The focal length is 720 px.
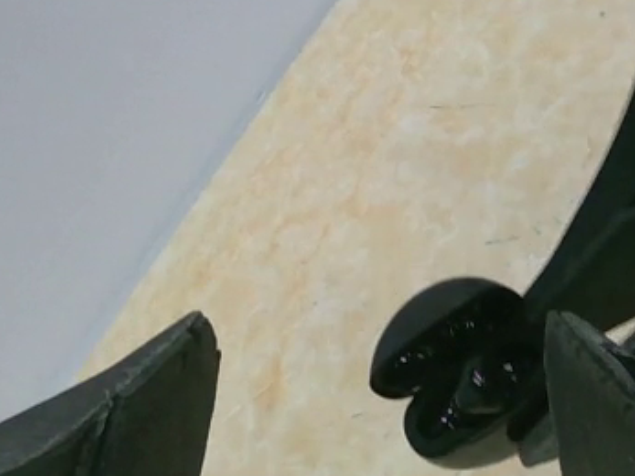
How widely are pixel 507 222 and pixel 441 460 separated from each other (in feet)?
1.057

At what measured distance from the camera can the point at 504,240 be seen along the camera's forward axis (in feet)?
1.569

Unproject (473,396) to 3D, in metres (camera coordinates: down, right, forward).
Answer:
(0.041, 0.040, 0.182)

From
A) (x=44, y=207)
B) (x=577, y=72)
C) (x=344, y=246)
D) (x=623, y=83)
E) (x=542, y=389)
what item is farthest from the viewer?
(x=44, y=207)

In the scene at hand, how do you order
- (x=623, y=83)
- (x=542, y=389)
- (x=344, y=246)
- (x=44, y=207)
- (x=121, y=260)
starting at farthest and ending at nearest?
(x=121, y=260), (x=44, y=207), (x=344, y=246), (x=623, y=83), (x=542, y=389)

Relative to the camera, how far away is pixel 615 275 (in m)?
0.185

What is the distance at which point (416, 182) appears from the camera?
561 mm

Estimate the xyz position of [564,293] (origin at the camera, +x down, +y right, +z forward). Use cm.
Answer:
(1.5, 6.5, 18.4)

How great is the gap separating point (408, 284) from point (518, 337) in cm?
32.6

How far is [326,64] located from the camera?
738 millimetres

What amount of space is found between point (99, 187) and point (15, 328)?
153 millimetres

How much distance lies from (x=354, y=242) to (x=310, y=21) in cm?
33.0

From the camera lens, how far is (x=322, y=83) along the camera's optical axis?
0.723 meters

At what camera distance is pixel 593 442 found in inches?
4.31

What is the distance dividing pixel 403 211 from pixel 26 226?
1.156 feet

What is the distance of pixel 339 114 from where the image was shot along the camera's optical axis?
26.66 inches

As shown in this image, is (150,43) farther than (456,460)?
Yes

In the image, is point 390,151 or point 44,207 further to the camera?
point 44,207

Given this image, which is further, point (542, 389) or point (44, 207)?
point (44, 207)

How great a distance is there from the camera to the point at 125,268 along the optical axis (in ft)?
2.435

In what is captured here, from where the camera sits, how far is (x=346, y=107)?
2.218 feet

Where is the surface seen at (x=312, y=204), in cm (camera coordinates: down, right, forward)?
(-3.0, -0.4, 63.1)

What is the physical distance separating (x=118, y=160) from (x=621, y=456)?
66.3cm
